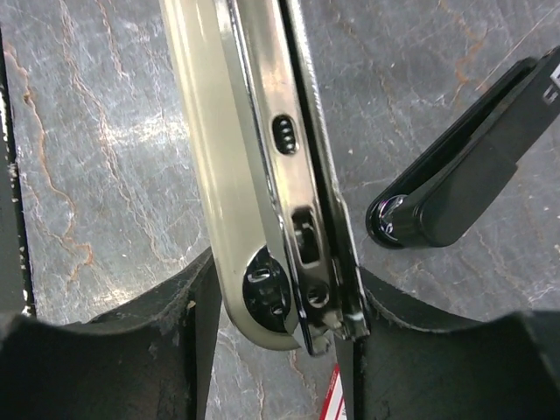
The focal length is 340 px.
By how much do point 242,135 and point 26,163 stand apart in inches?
8.10

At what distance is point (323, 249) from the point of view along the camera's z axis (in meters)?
0.080

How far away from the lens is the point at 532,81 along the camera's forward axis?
0.598 feet

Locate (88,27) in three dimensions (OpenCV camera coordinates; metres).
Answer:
(-0.124, -0.120, 0.222)

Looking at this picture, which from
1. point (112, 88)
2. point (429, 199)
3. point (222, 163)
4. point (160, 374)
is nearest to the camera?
point (160, 374)

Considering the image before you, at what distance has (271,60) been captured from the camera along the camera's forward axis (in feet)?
0.248

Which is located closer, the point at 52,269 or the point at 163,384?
the point at 163,384

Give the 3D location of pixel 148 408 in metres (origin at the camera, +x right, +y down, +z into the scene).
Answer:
(-0.026, 0.040, 0.068)

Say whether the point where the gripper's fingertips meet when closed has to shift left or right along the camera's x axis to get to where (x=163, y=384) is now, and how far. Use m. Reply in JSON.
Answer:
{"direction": "left", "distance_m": 0.022}

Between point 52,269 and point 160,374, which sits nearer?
point 160,374

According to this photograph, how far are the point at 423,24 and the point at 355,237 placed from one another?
0.480 ft

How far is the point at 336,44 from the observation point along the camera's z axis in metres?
0.222

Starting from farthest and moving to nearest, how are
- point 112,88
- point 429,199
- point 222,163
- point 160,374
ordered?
1. point 112,88
2. point 429,199
3. point 222,163
4. point 160,374

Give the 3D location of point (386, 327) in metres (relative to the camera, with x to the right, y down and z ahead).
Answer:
(0.022, 0.024, 0.070)

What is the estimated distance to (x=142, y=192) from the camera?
22.3 cm

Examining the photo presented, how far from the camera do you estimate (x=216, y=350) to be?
224 mm

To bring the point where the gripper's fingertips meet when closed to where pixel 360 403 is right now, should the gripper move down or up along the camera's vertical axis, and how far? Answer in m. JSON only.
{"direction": "down", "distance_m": 0.034}

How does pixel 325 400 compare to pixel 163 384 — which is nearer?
pixel 163 384

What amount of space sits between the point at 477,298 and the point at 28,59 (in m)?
0.335

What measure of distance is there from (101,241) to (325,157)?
0.194m

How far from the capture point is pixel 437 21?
22.2 cm

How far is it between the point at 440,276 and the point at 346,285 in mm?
170

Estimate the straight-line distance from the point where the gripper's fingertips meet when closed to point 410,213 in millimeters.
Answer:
73

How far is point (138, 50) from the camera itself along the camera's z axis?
22.2 cm

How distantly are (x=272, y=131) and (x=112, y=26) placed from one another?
208 mm

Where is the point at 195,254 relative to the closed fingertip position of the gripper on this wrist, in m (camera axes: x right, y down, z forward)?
(-0.052, 0.010, 0.074)

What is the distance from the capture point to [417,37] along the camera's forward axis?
0.729 ft
